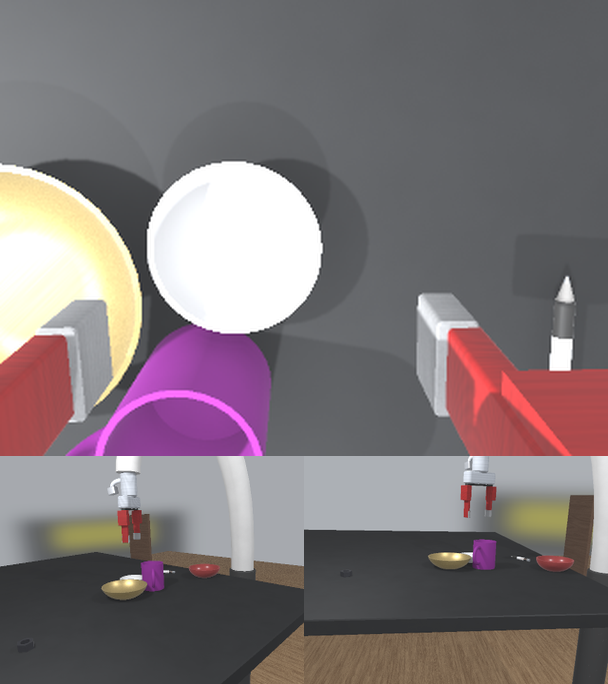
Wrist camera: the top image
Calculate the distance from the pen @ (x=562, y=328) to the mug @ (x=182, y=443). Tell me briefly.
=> Around 210 millimeters, point to point.
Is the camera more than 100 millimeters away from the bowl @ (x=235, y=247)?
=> Yes.
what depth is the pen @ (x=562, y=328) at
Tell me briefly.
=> 304 millimeters, roughly.
